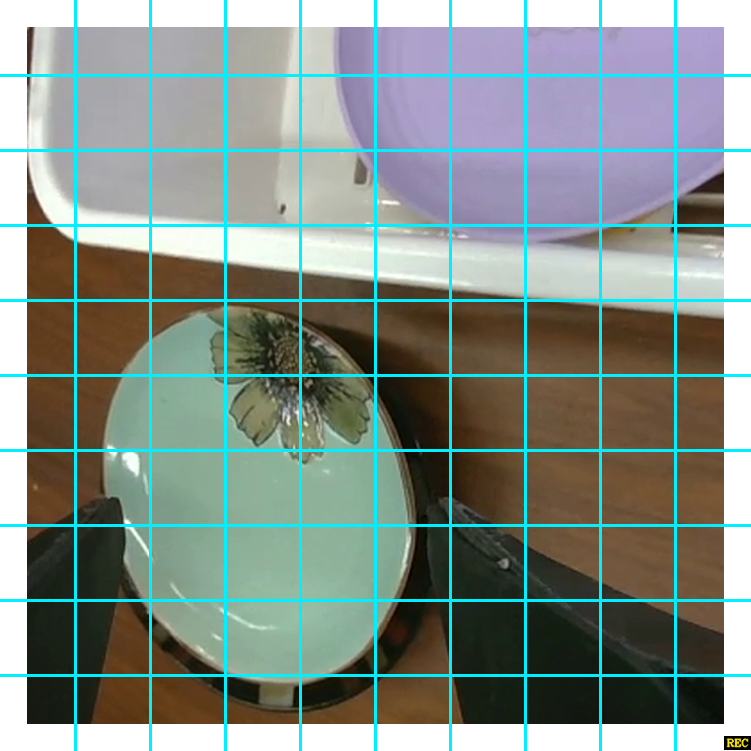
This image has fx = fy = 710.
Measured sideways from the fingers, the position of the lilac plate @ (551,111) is 110 mm right.
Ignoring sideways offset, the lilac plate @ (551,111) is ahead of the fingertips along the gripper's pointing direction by 193 mm.
